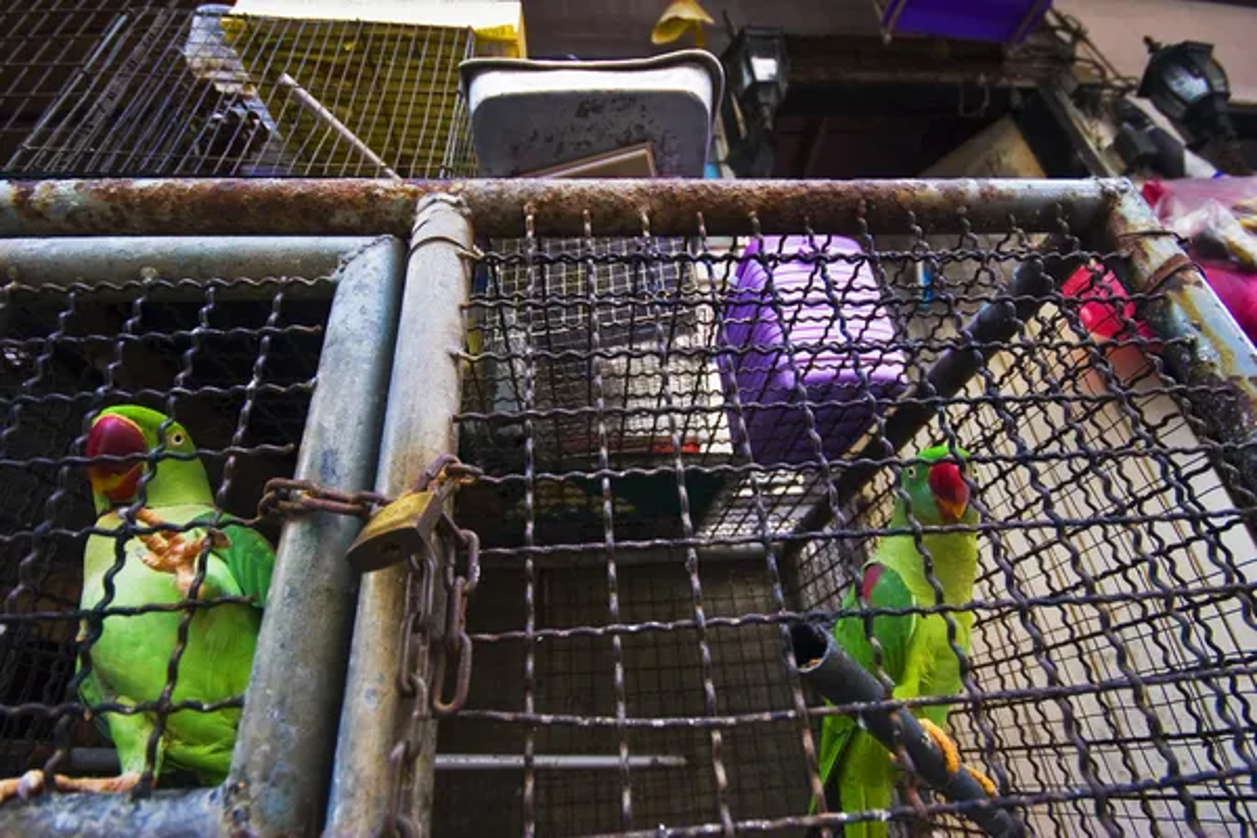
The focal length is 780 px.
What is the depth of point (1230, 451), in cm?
53.1
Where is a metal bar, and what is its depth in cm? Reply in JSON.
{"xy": [443, 761], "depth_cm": 84.6}
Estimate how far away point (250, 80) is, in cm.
110.1
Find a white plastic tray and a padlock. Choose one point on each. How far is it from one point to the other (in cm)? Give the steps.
White plastic tray: pixel (591, 109), depth: about 89.1 cm
Padlock: pixel (397, 533), depth: about 39.0 cm
Gap across the image: about 41.7 cm
Depth gap = 89.1 - 39.0 = 50.1 cm
Distance = sqrt(gap across the image^2 + depth gap^2) = sqrt(41.7^2 + 50.1^2) = 65.2 cm
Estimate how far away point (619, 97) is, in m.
0.886
